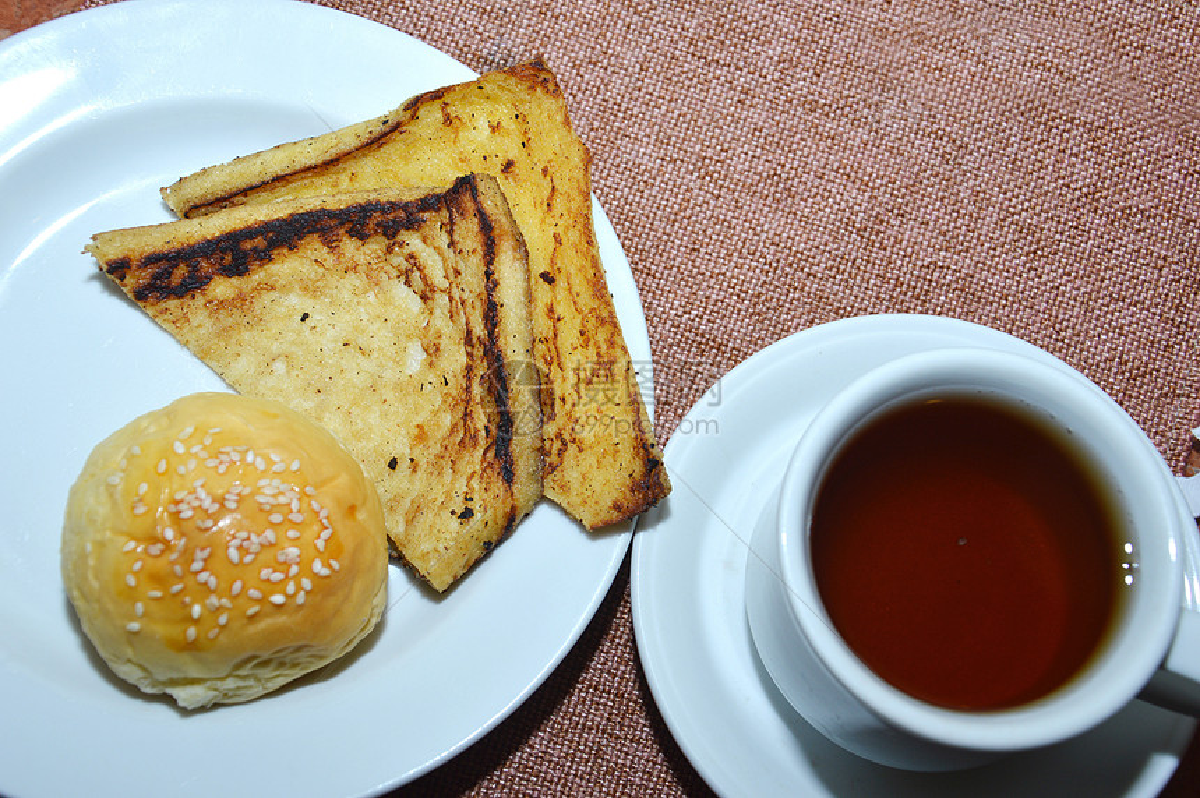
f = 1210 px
Of the toasted bread slice at (553, 233) and the surface at (1103, 34), the one in front from the camera's view is the toasted bread slice at (553, 233).
The direct distance between the surface at (297, 38) and the toasted bread slice at (553, 233) works out to 0.08 meters.
The image puts the sesame seed bun at a depth of 0.28 meters.
